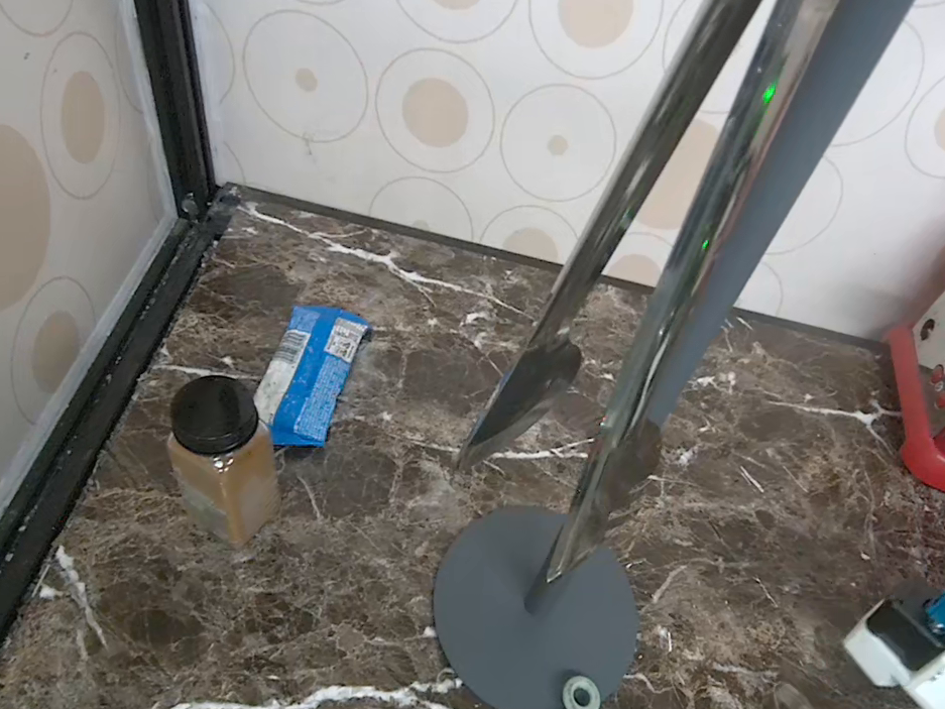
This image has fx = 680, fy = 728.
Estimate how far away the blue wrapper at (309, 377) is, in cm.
49.5
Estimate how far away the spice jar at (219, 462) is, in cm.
36.0
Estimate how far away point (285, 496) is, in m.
0.459
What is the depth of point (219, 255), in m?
0.568
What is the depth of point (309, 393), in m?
0.494
